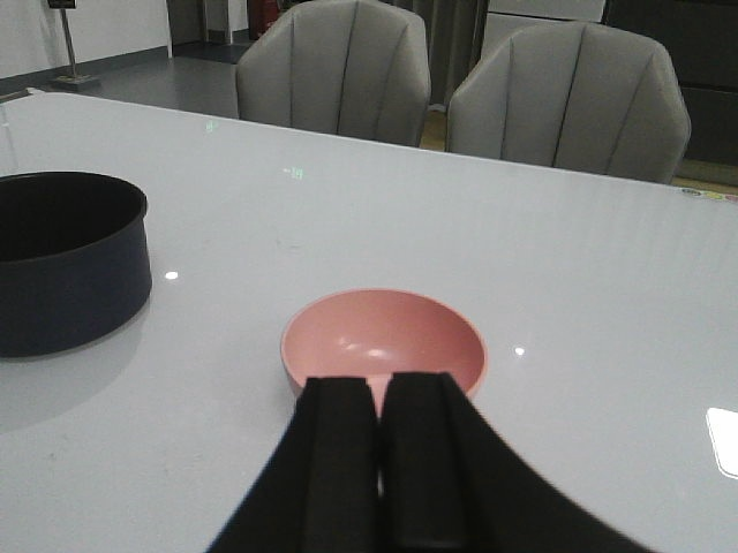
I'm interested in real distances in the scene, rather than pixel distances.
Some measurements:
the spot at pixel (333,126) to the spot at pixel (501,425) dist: 45 inches
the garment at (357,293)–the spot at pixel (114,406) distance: No garment in view
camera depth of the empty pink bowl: 17 inches
